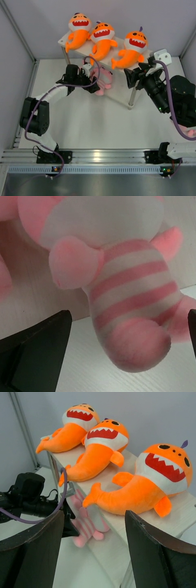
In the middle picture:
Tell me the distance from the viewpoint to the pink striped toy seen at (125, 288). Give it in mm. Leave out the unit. 135
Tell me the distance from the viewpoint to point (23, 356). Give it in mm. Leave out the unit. 92
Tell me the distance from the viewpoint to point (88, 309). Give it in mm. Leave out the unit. 199
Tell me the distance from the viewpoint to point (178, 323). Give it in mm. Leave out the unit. 148
